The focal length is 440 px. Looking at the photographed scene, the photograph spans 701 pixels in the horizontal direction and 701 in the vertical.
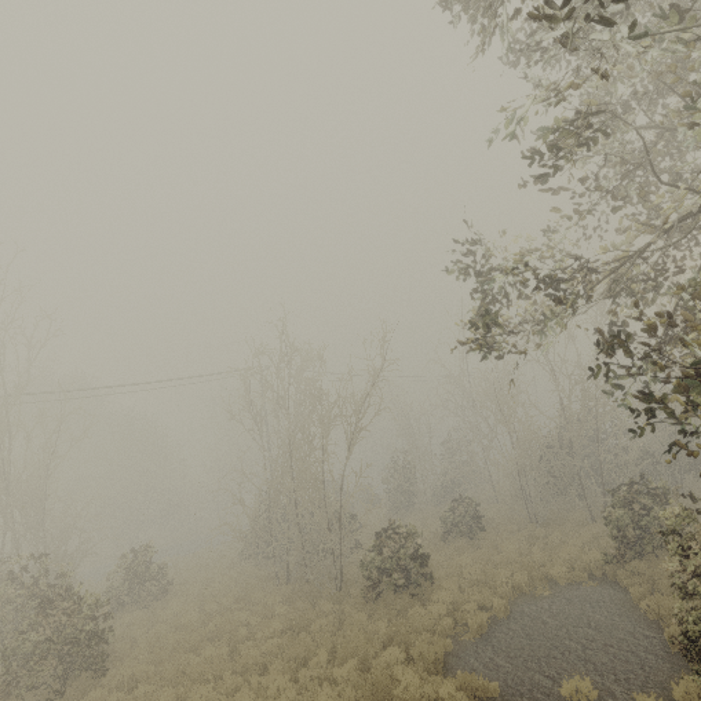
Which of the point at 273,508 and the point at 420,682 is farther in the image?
the point at 273,508

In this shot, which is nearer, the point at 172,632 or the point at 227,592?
the point at 172,632

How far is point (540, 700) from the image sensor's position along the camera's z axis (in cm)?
903

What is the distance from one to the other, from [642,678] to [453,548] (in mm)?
10623

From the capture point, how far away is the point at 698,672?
25.6 ft

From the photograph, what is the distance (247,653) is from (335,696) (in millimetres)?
3492

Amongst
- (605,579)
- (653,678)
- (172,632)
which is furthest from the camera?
(172,632)

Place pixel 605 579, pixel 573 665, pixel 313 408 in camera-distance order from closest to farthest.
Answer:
pixel 573 665 < pixel 605 579 < pixel 313 408

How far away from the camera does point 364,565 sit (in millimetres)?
15368

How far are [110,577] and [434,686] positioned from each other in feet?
56.4

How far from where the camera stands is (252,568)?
2289 cm

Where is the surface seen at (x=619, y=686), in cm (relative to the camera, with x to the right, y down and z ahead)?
(529, 658, 894)

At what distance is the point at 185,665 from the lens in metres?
13.4

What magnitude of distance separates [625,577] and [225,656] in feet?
39.6

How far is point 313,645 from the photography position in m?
13.8

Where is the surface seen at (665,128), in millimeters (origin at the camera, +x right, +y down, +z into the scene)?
(5861, -4125, 7832)

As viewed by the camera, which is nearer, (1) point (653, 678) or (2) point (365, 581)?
(1) point (653, 678)

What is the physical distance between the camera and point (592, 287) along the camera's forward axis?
25.8ft

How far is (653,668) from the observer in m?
9.27

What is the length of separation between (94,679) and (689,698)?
14537mm

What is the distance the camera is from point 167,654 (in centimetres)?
1417
